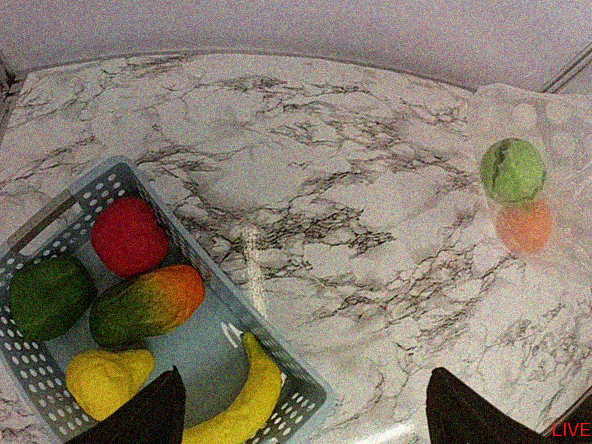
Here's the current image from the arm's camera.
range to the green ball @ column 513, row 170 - 28.3 centimetres
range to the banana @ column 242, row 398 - 23.3 centimetres
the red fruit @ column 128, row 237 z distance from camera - 24.1 centimetres
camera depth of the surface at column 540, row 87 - 59.7 centimetres
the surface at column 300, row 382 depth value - 27.9 centimetres
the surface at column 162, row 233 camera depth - 26.9 centimetres
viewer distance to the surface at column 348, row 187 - 40.2 centimetres
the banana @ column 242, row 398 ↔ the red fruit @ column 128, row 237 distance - 16.8 centimetres
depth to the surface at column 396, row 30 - 45.5 centimetres
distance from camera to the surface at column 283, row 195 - 37.3 centimetres
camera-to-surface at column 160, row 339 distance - 28.1 centimetres
